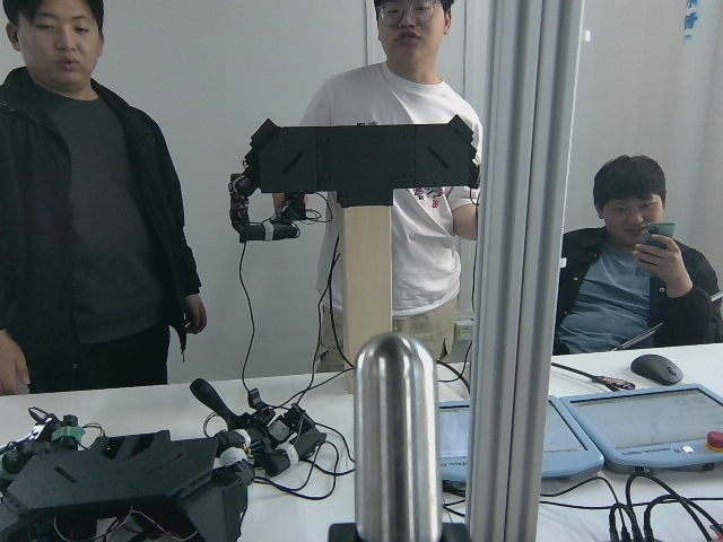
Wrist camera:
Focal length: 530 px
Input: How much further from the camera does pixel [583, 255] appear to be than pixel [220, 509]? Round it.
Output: 101 centimeters, approximately.
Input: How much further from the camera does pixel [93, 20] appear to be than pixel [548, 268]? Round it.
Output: 67 centimeters, approximately.
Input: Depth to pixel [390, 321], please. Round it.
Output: About 108 centimeters.
